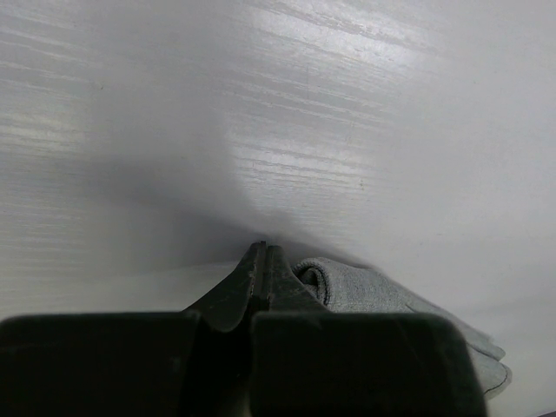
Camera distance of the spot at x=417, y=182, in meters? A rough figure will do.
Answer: approx. 0.16 m
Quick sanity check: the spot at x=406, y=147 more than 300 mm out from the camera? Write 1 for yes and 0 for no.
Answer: 0
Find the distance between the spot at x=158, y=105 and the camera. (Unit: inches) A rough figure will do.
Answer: approx. 4 in
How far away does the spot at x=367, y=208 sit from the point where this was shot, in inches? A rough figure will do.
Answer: approx. 6 in
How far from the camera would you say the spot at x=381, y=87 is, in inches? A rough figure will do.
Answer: approx. 5 in
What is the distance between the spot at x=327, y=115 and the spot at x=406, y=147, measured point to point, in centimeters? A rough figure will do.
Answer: approx. 4 cm
